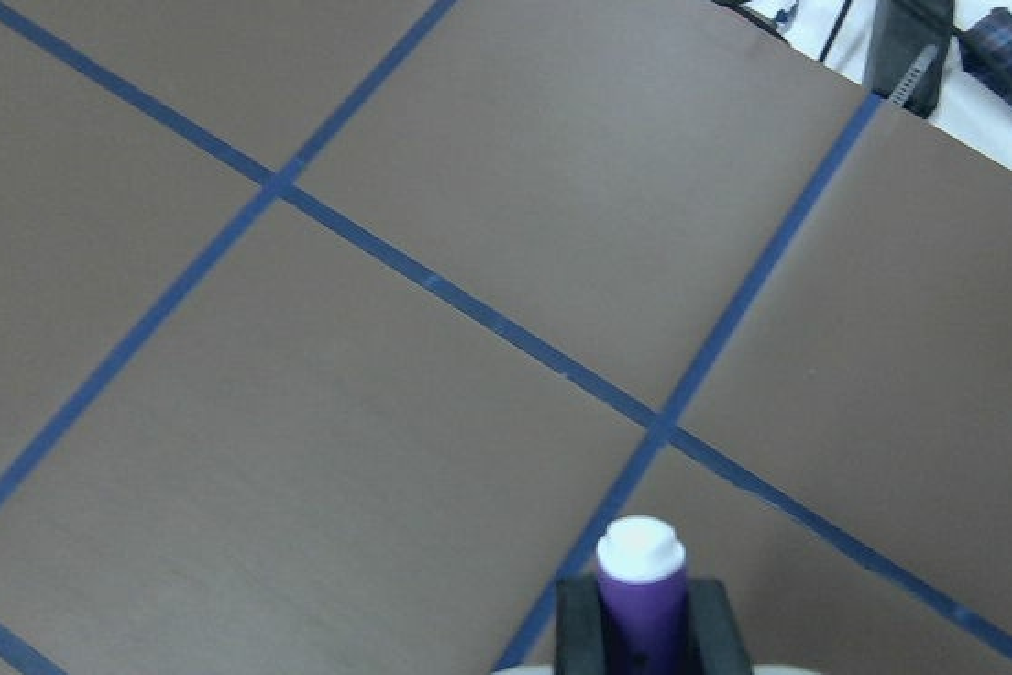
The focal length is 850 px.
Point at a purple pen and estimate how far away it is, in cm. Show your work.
Pixel: (638, 551)
Endpoints: (610, 639), (682, 638)
Apparent size = sqrt((682 - 610)^2 + (639 - 638)^2) = 72 px
Real size: about 1.1 cm
Distance from the camera = focal length * real size / apparent size = 850 * 1.1 / 72 = 13.0 cm
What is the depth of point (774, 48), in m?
0.50
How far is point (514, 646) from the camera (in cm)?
38.2
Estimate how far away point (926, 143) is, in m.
0.49
